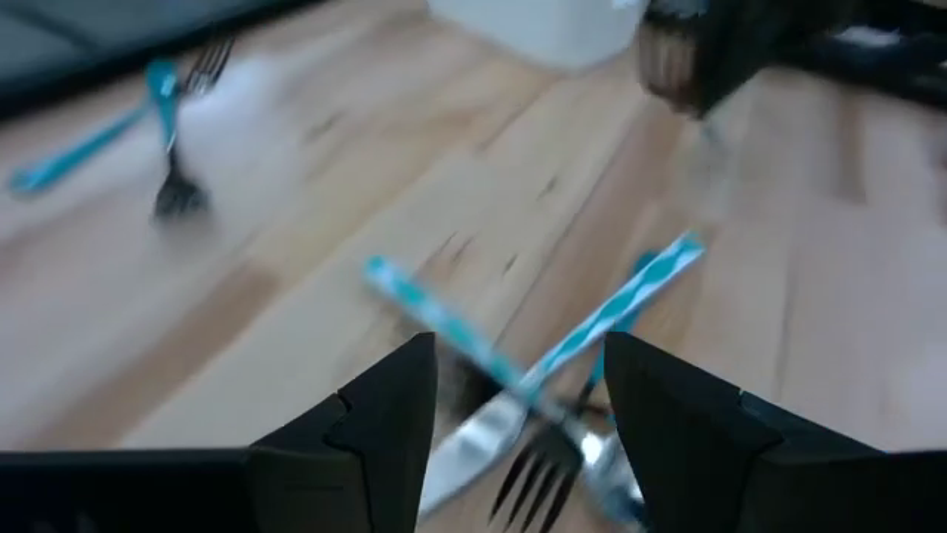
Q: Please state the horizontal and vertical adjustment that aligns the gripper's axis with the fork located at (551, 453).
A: right 1.8 cm, then down 7.5 cm
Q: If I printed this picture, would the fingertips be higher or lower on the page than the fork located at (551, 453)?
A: higher
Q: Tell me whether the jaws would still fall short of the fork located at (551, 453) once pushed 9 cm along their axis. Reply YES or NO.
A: NO
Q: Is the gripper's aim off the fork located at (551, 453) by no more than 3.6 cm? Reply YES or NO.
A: NO
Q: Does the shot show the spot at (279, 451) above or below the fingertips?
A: below
